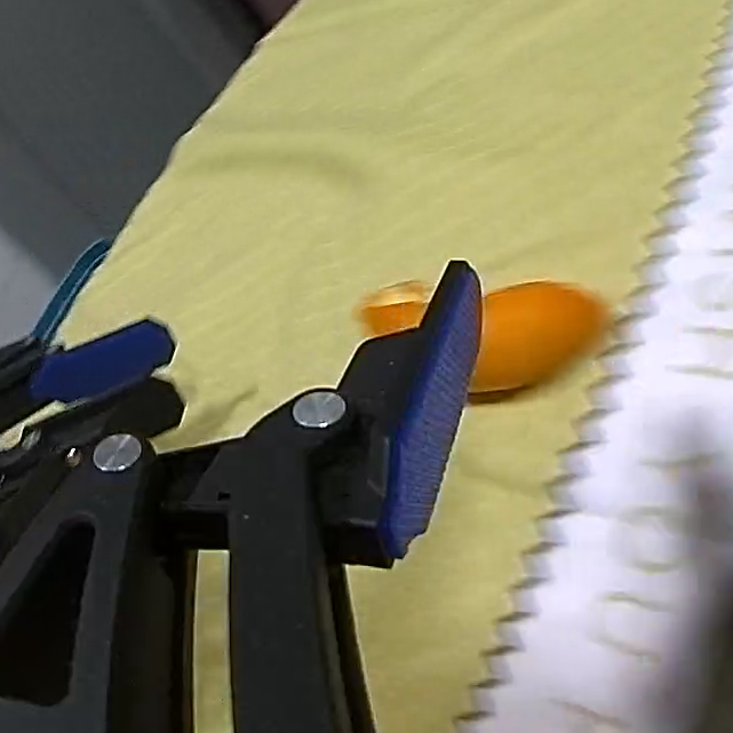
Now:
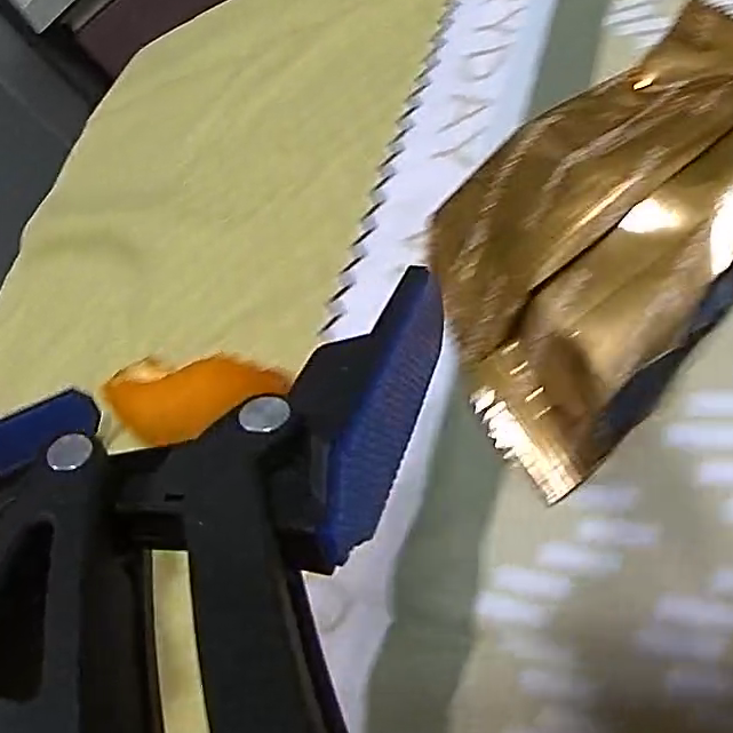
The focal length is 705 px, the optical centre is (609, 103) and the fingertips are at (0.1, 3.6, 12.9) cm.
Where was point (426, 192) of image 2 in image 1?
out of view
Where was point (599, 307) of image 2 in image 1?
out of view
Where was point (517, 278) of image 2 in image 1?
out of view
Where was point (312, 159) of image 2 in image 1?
[599, 103]
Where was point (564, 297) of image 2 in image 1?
out of view
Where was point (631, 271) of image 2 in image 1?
out of view
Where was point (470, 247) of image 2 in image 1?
out of view
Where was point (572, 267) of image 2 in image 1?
out of view
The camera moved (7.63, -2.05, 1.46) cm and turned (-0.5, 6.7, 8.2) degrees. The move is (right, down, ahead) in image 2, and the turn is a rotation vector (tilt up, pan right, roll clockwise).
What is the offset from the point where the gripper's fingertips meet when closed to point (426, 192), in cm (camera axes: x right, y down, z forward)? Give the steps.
Match in image 1: out of view, so can't triangulate
Estimated depth ≈ 20.5 cm
Right of the camera ≈ -5.5 cm
Down from the camera ≈ 2.7 cm
From the fingertips = (right, down, depth) − fingertips = (-5.5, 2.7, 20.5) − (0.1, 3.6, 12.9) = (-5.6, -0.9, 7.6) cm
Between the fingers? no
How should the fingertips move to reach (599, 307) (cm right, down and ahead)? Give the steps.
Match in image 1: out of view, so can't triangulate
Estimated depth ≈ 14.3 cm
Right of the camera = (x − centre x) × depth / focal length = (599 − 609) × 14.3 / 705 = -0.2 cm
Down from the camera = (y − centre y) × depth / focal length = (307 − 103) × 14.3 / 705 = 4.1 cm
From the fingertips = (right, down, depth) − fingertips = (-0.2, 4.1, 14.3) − (0.1, 3.6, 12.9) = (-0.3, 0.5, 1.4) cm
Between the fingers? maybe
